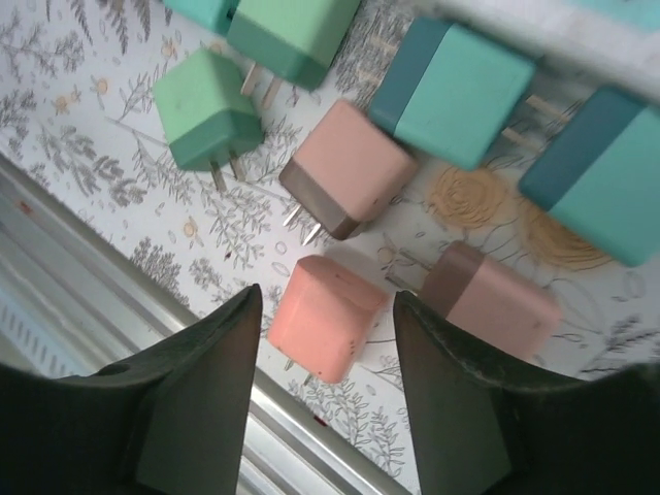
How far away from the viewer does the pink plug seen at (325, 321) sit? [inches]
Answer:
about 6.9 in
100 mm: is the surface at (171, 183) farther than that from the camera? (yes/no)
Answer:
yes
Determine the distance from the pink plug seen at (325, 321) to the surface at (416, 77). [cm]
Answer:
about 10.2 cm
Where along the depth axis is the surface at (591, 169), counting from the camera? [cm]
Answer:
about 12.4 cm
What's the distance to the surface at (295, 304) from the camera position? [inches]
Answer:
about 7.0 in
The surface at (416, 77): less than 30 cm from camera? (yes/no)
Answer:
yes
